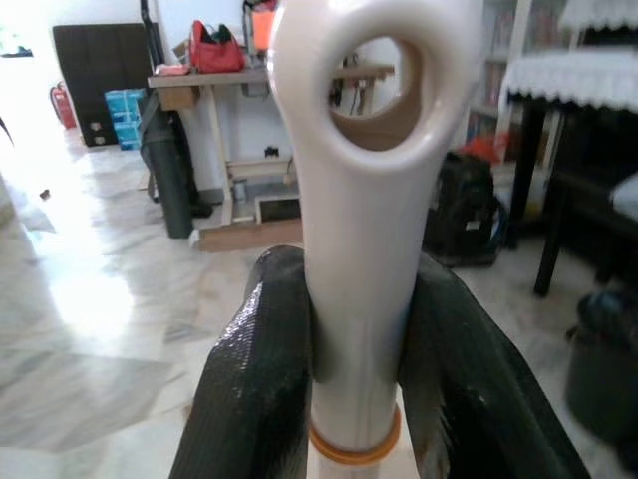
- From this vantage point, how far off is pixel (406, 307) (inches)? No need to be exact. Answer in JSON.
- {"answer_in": 3}
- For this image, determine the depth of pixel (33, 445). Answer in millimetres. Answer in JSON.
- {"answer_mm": 958}
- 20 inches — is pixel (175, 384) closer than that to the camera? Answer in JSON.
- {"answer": false}
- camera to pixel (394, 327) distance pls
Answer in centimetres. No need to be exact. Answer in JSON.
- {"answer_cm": 8}
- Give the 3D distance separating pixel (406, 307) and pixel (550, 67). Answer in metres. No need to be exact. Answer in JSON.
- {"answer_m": 1.54}
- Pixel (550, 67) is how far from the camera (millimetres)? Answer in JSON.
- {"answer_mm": 1316}
